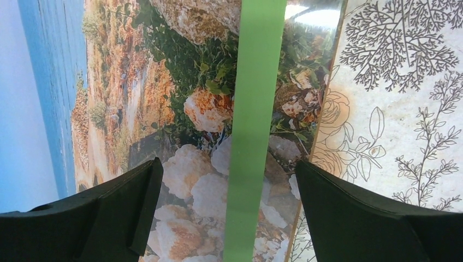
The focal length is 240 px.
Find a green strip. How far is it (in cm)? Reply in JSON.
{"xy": [262, 12], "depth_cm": 10.7}
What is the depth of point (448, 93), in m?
0.131
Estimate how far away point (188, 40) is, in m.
0.141
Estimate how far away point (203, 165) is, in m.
0.167
